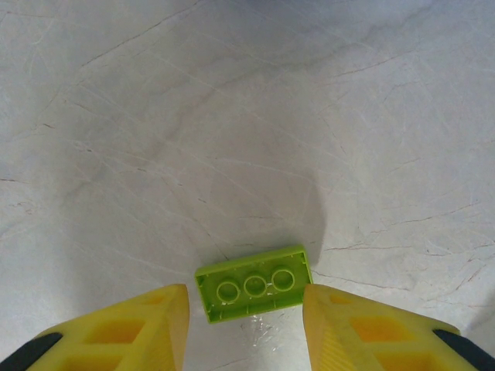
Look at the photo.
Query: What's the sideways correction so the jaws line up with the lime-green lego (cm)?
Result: Right 1.1 cm.
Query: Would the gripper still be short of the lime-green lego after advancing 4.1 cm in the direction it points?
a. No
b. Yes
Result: b
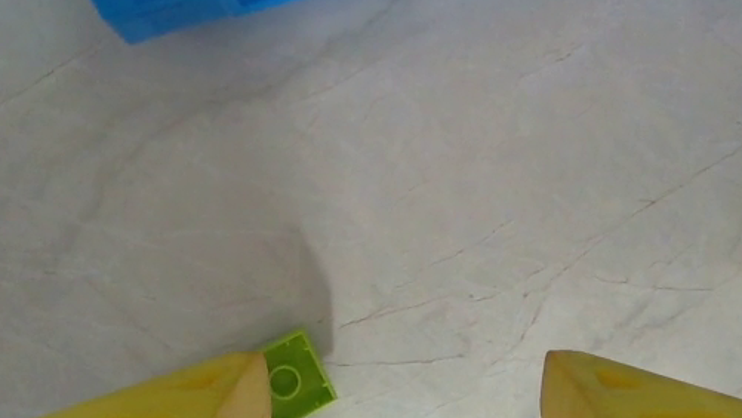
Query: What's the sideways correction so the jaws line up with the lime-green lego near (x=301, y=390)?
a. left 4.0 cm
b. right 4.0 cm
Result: a
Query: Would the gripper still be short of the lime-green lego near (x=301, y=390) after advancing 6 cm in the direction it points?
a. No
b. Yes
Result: b
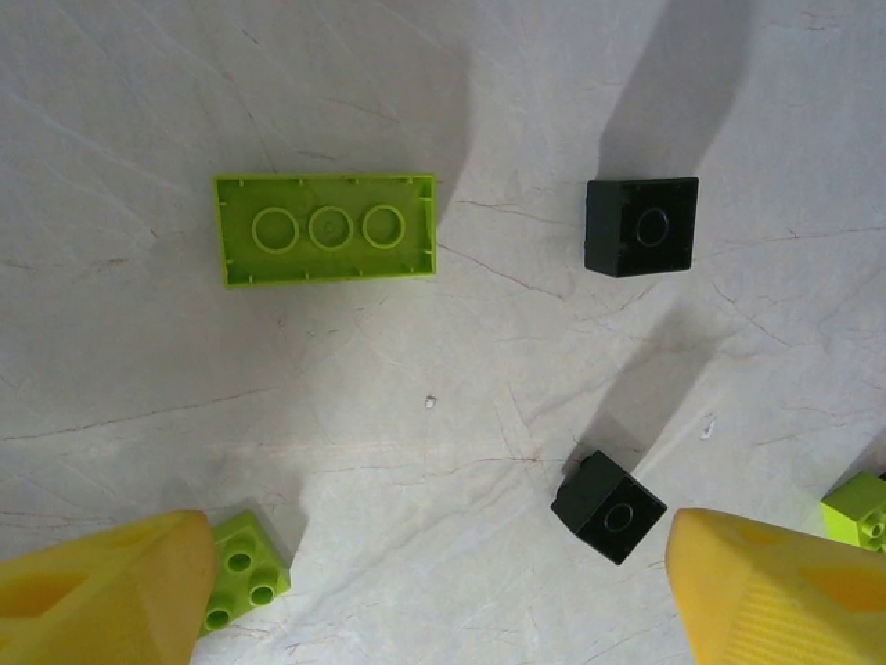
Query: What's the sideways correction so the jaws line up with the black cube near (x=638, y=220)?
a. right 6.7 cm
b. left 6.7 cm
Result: a
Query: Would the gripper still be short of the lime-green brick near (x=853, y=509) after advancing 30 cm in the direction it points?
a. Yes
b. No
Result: b
